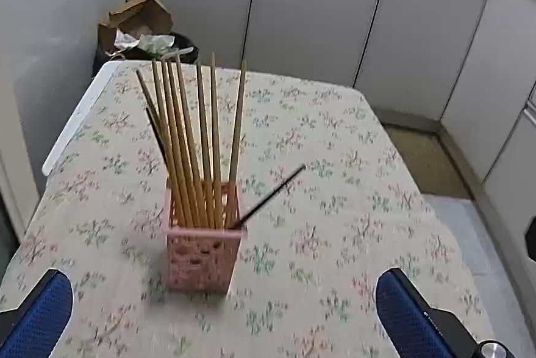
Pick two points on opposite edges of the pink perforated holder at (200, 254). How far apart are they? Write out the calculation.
Physical span: about 6.9 cm
Edges: (167, 240), (240, 244)
Apparent span = sqrt((240 - 167)^2 + (244 - 240)^2) = 73 px
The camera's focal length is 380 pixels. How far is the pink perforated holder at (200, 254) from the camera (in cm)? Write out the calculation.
Depth = focal length * physical span / apparent span = 380 * 6.9 / 73 = 35.9 cm
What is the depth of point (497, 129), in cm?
94.8
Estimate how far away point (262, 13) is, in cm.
111.0
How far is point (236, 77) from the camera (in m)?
0.78
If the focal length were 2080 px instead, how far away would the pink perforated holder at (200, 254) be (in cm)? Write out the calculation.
Depth = focal length * physical span / apparent span = 2080 * 6.9 / 73 = 196.6 cm
